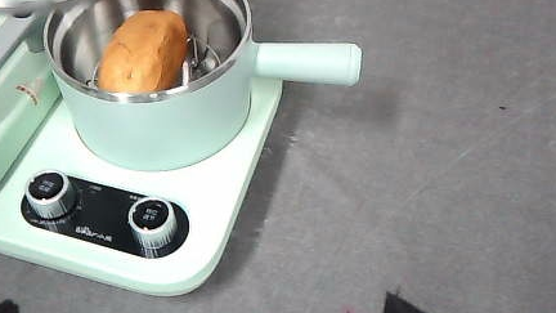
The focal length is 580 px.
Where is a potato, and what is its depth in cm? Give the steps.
Pixel: (143, 57)
Edges: (104, 51), (185, 51)
Apparent size = 185 − 104 = 81 px
Real size ≈ 6.4 cm
Depth = focal length × real size ÷ apparent size = 580 × 6.4 ÷ 81 = 45.8 cm
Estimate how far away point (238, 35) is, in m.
0.437
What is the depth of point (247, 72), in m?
0.440
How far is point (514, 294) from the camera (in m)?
0.433
